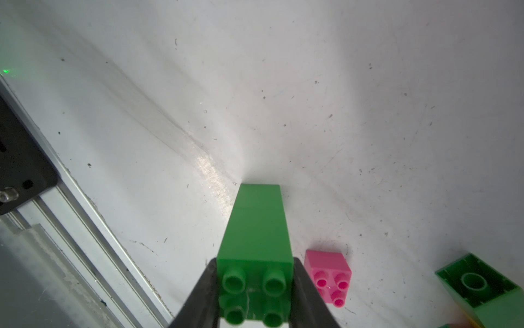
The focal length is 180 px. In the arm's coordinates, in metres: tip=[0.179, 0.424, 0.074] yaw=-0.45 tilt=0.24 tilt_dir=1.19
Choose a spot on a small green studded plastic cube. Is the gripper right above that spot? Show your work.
Small green studded plastic cube: at (253, 257)
Spot straight below the gripper: (256, 268)
Error right in the image: about -0.002 m
Error up in the image: about 0.019 m
Image right, in the arm's axes = (cos(yaw), sin(yaw)) = (cos(-0.45), sin(-0.45)) = (0.900, -0.435)
Image up, in the arm's axes = (-sin(yaw), cos(yaw)) = (0.435, 0.900)
Move = error right * image right + error up * image up = -0.002 * (0.900, -0.435) + 0.019 * (0.435, 0.900) = (0.006, 0.018) m
Goal = tip + move = (0.179, 0.424) + (0.006, 0.018) = (0.185, 0.442) m
Distance to move = sqrt(0.006^2 + 0.018^2) = 0.019 m
Lined up (within 0.02 m)? 0.019 < 0.02, so yes
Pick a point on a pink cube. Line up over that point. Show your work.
Pink cube: at (326, 267)
Spot straight below the gripper: (256, 268)
Error right in the image: about 0.053 m
Error up in the image: about -0.034 m
Image right, in the arm's axes = (cos(yaw), sin(yaw)) = (cos(-0.45), sin(-0.45)) = (0.900, -0.435)
Image up, in the arm's axes = (-sin(yaw), cos(yaw)) = (0.435, 0.900)
Move = error right * image right + error up * image up = 0.053 * (0.900, -0.435) + (-0.034) * (0.435, 0.900) = (0.033, -0.054) m
Goal = tip + move = (0.179, 0.424) + (0.033, -0.054) = (0.212, 0.370) m
Distance to move = sqrt(0.033^2 + (-0.054)^2) = 0.063 m
Lined up already (within 0.02 m)? 0.063 >= 0.02, so no
